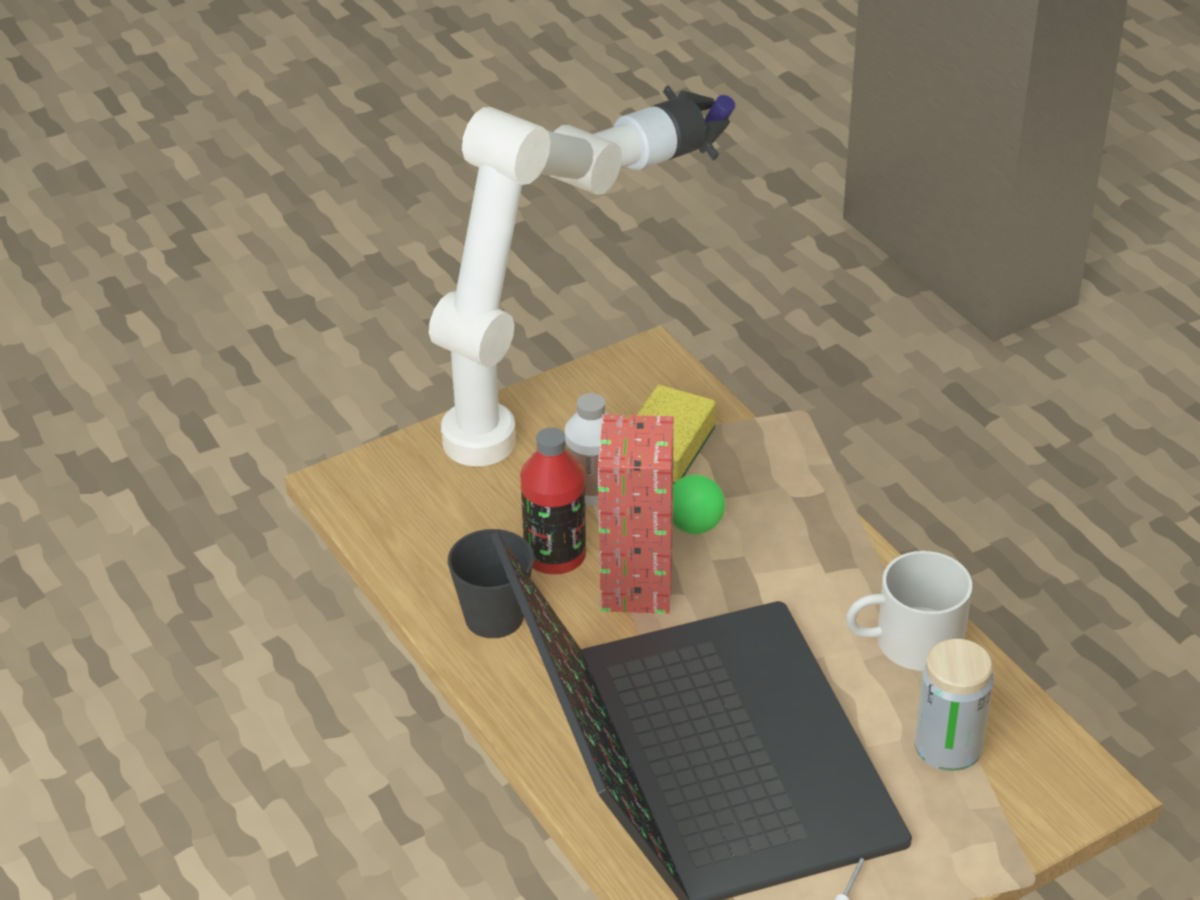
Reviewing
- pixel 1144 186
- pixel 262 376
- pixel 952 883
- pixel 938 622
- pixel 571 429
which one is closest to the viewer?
pixel 952 883

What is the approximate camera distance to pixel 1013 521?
3.45 meters

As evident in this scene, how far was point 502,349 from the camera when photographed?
2.39m

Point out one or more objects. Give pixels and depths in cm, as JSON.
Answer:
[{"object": "cylinder", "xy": [721, 109], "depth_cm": 266.0}, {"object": "bottle", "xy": [554, 505], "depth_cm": 227.8}]

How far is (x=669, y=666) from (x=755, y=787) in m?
0.17

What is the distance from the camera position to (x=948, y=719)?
6.826 ft

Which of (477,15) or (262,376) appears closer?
(262,376)

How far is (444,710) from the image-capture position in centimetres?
317.0

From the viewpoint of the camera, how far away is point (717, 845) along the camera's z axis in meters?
2.06

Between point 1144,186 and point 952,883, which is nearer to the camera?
point 952,883

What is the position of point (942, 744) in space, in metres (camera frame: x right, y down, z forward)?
(0.325, 0.279, 2.105)

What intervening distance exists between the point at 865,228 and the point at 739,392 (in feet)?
1.62

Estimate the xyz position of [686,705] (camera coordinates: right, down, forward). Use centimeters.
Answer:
(8.5, 25.2, 218.6)

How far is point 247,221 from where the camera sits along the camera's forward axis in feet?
13.36

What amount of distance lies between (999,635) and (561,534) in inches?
45.70

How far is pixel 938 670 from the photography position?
2065 millimetres

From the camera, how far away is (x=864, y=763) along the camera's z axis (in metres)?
2.13

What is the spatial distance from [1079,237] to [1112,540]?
59.3cm
